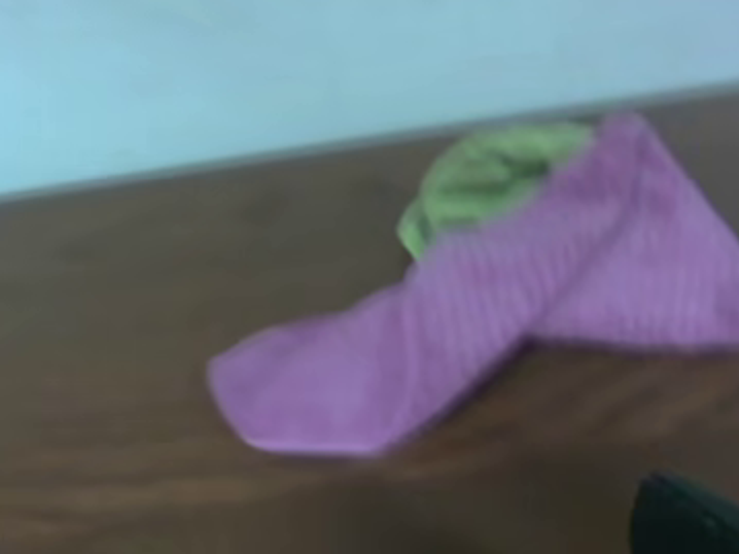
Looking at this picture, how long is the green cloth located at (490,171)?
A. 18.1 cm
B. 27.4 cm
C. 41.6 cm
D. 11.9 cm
D. 11.9 cm
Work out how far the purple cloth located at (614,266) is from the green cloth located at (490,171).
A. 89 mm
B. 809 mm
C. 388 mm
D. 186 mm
A. 89 mm
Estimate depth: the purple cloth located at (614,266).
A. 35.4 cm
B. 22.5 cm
A. 35.4 cm
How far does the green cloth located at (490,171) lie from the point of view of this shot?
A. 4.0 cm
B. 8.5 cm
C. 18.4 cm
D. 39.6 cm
D. 39.6 cm
